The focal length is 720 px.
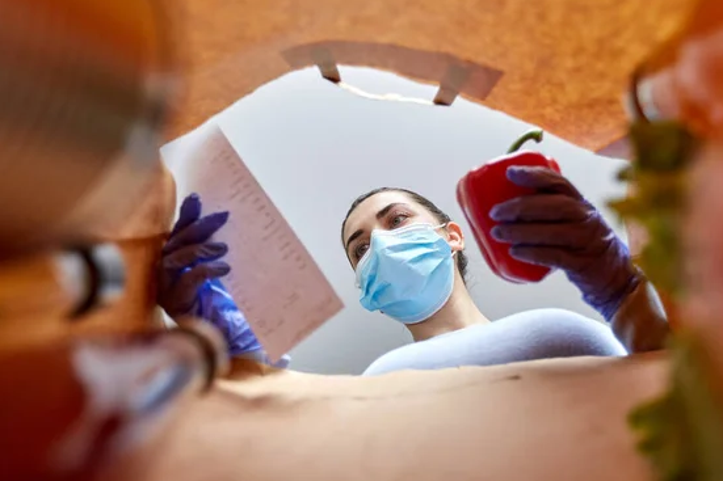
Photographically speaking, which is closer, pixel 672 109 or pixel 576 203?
pixel 672 109

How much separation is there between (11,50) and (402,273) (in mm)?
1006

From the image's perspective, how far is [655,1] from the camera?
713 millimetres

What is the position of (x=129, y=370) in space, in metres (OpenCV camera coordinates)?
(-0.11, 0.06, 0.34)

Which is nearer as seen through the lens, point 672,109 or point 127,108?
point 127,108

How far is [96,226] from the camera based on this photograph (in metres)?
0.42

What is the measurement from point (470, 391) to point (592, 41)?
0.40 meters

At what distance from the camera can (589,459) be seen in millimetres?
554

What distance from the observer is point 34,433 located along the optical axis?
29 centimetres

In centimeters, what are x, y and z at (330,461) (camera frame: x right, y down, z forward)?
(-3, 19, 61)

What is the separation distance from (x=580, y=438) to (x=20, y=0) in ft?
1.64

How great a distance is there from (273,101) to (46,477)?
119cm

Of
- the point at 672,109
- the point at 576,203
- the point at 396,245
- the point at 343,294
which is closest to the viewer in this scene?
the point at 672,109

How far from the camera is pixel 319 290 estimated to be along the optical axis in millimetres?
897

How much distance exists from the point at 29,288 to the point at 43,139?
0.07m

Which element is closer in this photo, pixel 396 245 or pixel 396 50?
pixel 396 50

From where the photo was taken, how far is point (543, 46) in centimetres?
83

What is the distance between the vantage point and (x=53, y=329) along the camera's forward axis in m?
0.35

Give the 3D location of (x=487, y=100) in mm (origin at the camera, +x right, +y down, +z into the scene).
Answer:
(165, -184, 941)

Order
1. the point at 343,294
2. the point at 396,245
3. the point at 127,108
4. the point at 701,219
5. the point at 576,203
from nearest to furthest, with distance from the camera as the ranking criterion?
the point at 701,219 → the point at 127,108 → the point at 576,203 → the point at 396,245 → the point at 343,294

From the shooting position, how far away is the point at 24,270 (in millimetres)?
330

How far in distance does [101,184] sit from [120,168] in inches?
0.6

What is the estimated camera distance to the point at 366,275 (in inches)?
49.7
